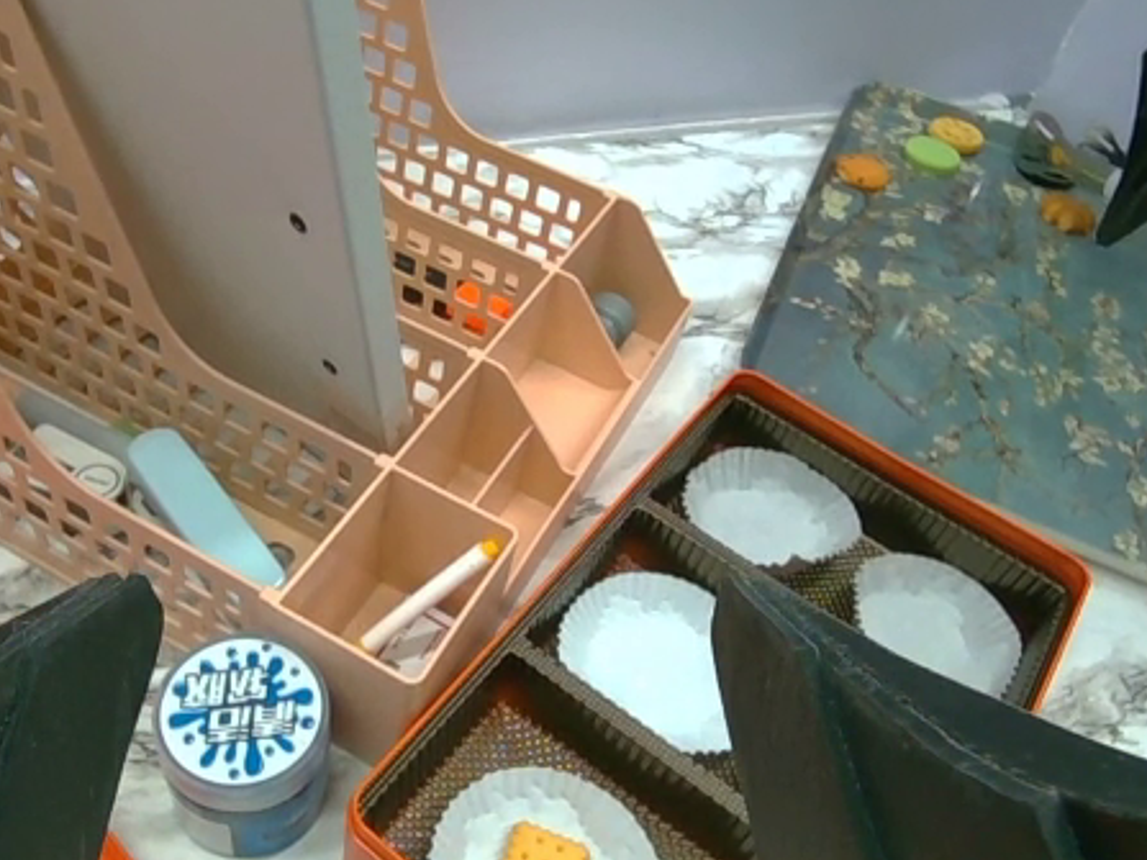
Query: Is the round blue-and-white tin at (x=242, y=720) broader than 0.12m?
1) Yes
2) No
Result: 2) No
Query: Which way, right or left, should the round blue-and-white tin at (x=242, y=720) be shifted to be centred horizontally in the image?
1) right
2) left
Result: 1) right
